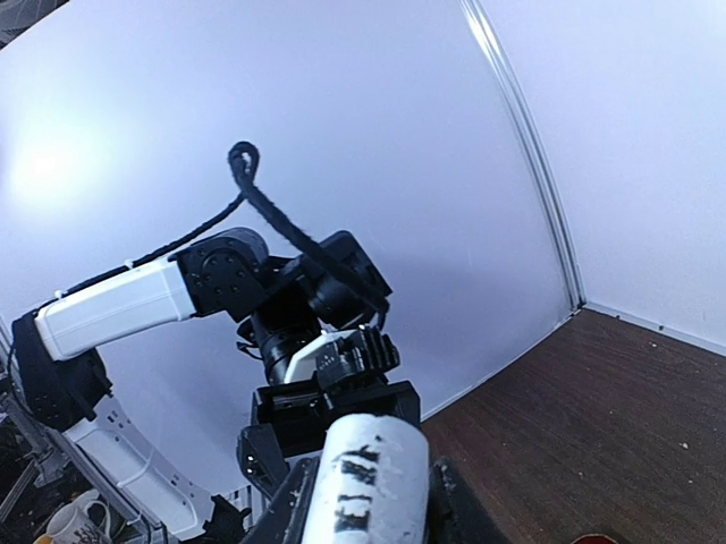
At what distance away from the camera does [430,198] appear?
63.1cm

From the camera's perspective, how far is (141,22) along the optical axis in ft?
1.474

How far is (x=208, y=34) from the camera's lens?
0.486m

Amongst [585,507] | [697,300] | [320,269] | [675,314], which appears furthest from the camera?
[675,314]

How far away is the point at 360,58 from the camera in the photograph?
0.559m

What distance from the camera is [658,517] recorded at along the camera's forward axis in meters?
0.272

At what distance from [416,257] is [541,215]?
0.280 metres

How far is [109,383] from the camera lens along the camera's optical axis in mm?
353

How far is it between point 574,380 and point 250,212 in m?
0.571

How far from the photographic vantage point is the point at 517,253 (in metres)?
0.698

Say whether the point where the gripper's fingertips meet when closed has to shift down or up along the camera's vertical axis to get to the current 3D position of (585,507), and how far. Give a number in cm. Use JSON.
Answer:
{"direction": "down", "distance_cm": 22.2}

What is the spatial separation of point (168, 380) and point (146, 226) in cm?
25.6

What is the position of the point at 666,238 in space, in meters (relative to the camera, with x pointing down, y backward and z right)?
(-0.048, -0.474, 0.463)

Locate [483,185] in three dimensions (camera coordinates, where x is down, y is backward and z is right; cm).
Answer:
(-15.0, -65.6, 20.5)

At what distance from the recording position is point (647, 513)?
285mm

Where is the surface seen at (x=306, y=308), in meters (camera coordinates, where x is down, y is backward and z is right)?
(0.033, -0.315, -0.051)

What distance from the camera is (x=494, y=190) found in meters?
0.663

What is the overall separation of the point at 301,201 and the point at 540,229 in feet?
1.512

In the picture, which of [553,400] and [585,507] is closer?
[585,507]

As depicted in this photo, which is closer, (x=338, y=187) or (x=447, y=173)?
(x=338, y=187)

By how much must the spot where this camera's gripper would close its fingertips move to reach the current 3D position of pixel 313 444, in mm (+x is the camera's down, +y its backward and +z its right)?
(76, -173, -43)

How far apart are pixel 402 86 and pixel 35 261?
26.57 inches

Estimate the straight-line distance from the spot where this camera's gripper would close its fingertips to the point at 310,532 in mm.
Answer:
36

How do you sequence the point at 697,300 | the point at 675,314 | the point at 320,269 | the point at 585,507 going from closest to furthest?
1. the point at 320,269
2. the point at 585,507
3. the point at 697,300
4. the point at 675,314

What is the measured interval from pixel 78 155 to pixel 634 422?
897mm

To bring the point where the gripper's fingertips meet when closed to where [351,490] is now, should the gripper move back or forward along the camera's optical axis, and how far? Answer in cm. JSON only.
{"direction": "back", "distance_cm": 3.0}

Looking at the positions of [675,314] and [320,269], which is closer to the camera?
[320,269]
